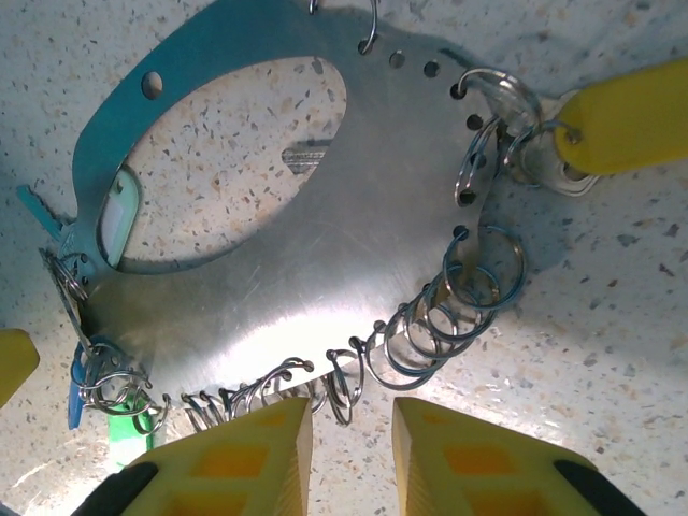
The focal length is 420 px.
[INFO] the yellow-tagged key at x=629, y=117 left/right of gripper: Right.
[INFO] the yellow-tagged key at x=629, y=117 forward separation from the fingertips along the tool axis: 3 cm.
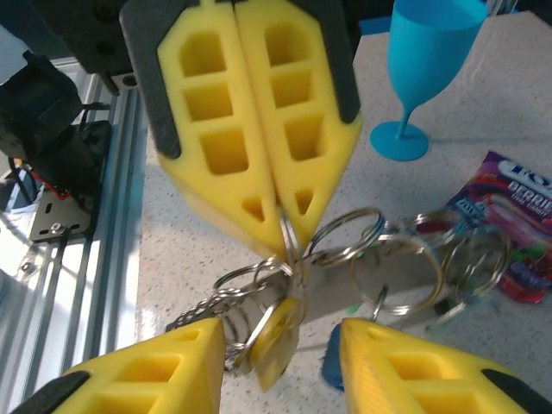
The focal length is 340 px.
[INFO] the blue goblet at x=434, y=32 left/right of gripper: Right.
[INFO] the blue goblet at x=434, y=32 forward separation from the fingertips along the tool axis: 26 cm.
